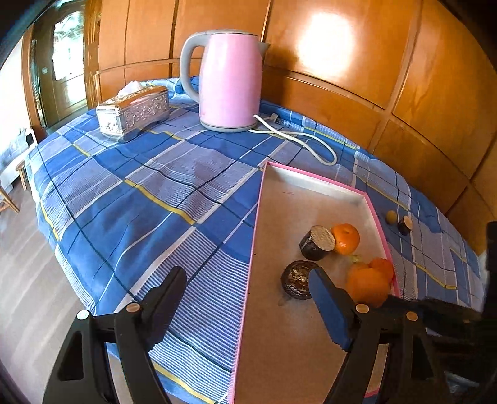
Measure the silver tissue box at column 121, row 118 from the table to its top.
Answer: It stands 9.1 cm high.
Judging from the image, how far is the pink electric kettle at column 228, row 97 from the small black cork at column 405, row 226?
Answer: I get 44.5 cm.
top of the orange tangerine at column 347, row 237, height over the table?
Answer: It reaches 3.2 cm.
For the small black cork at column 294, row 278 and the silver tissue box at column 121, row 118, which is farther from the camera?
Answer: The silver tissue box is further away.
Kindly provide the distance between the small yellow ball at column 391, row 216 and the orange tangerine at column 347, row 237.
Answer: Around 17.9 cm, point to point.
